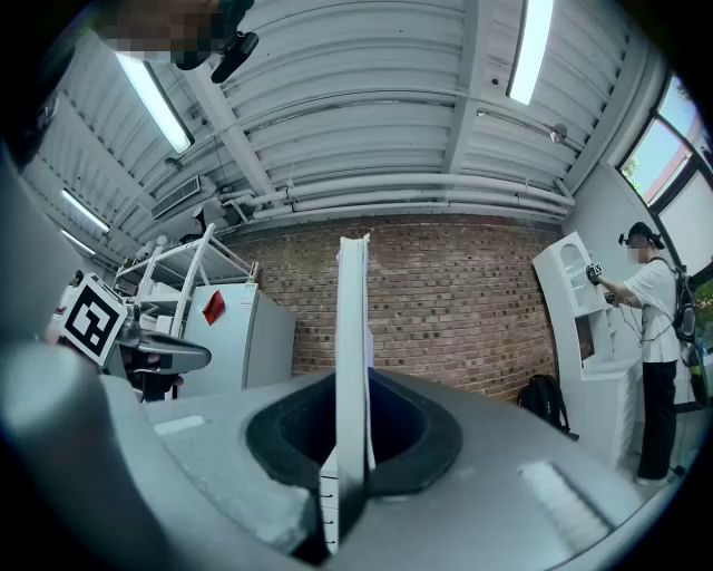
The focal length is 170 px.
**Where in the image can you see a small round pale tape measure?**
not in frame

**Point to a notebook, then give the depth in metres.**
(353, 336), 0.10 metres

